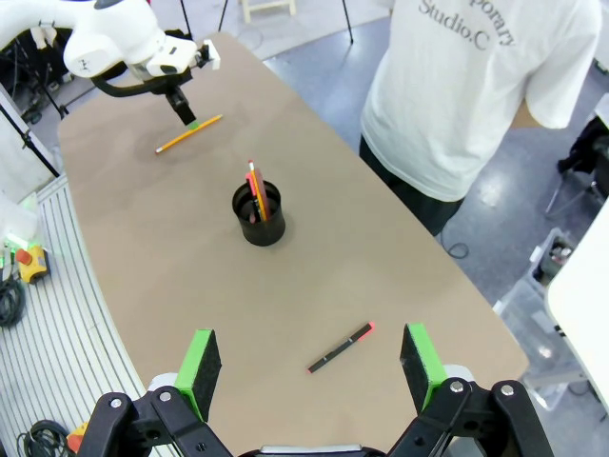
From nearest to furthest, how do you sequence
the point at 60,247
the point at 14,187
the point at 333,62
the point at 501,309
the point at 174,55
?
the point at 174,55
the point at 60,247
the point at 501,309
the point at 14,187
the point at 333,62

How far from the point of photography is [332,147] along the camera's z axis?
0.73 meters

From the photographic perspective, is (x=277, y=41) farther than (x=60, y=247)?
Yes

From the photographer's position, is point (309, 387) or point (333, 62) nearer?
point (309, 387)

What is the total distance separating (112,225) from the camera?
66.6 centimetres

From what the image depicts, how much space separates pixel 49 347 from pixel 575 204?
2.61 m

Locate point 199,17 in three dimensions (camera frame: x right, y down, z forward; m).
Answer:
(-0.924, -1.932, 2.521)

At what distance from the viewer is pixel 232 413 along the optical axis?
0.52 meters

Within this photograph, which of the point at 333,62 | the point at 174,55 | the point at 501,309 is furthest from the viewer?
the point at 333,62

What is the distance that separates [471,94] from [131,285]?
713 millimetres

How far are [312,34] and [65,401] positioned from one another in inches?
106.30

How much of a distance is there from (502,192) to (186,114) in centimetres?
176.2

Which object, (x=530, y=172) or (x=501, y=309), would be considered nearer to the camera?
(x=501, y=309)

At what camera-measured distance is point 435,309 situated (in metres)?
0.58

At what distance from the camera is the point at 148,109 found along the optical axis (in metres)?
0.80

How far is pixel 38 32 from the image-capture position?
1.18 metres

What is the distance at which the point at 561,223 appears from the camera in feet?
5.43

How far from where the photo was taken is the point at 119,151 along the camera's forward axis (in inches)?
29.41

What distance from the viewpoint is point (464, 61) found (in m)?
0.48

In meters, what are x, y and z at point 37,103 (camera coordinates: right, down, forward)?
(-2.325, -1.169, 2.209)

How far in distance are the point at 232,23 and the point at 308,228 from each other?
2.62 meters

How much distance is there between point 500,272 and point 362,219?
1281mm

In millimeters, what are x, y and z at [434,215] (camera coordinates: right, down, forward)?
(345, -58, 876)
